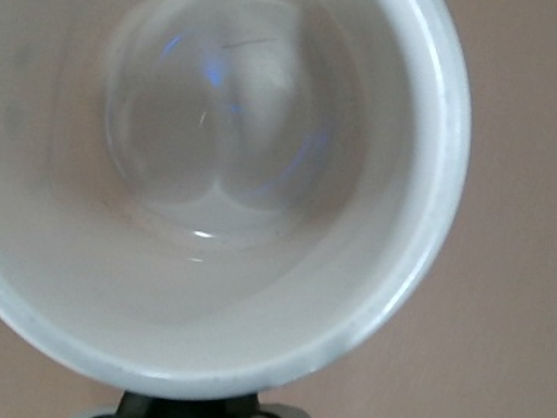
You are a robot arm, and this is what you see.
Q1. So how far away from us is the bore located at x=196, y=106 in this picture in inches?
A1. 6.8 inches.

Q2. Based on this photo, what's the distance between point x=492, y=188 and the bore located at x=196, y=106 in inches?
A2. 4.5 inches.

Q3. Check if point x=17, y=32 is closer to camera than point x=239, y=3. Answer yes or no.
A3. Yes.

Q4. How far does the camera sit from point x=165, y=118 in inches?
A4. 6.8 inches.

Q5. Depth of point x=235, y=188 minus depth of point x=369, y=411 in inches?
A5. -1.9 inches.

